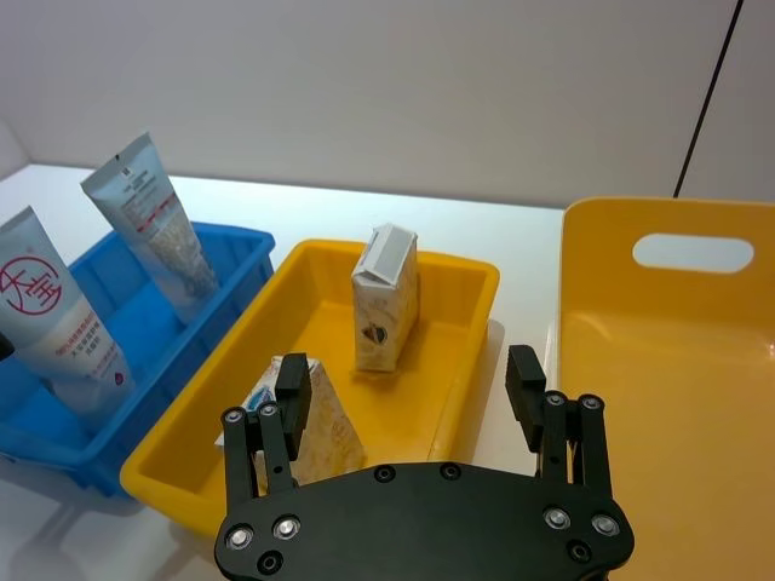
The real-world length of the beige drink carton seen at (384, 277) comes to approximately 0.11 meters.
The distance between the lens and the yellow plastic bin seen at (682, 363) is 0.38 meters.
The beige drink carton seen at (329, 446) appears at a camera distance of 0.29 meters.
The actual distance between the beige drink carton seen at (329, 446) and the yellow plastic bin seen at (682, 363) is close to 0.29 meters.
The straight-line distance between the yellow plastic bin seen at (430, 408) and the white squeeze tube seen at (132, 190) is 0.28 meters.
